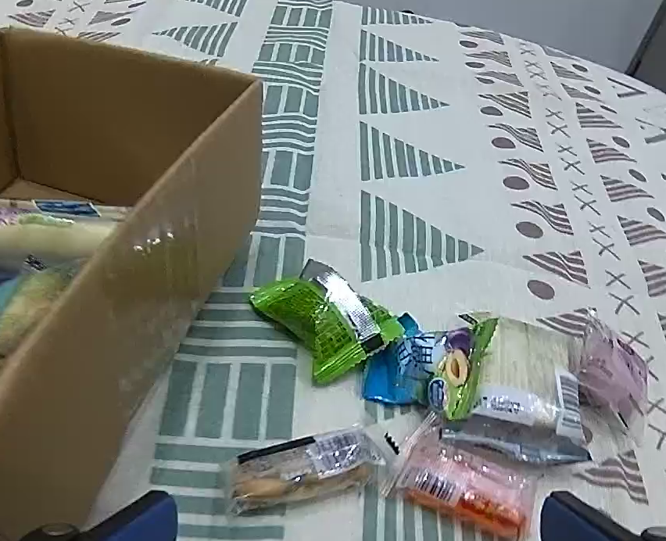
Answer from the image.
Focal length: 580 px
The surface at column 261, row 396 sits 23 cm from the camera.
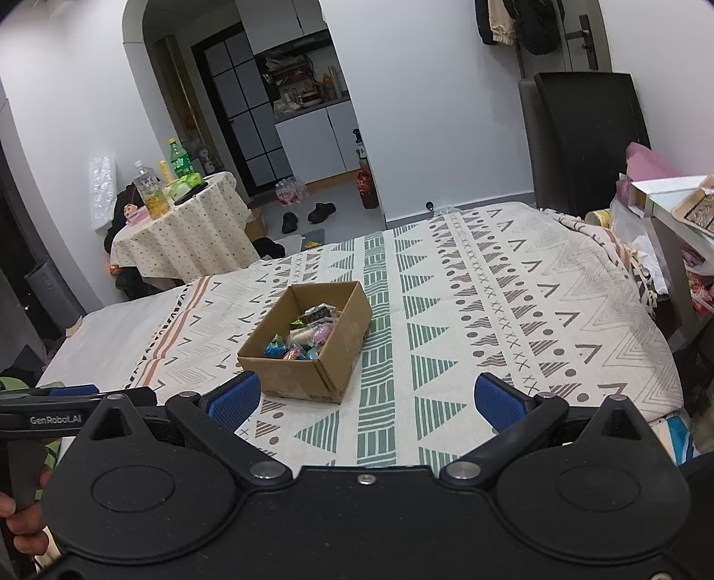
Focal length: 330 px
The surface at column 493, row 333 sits 51 cm from the camera.
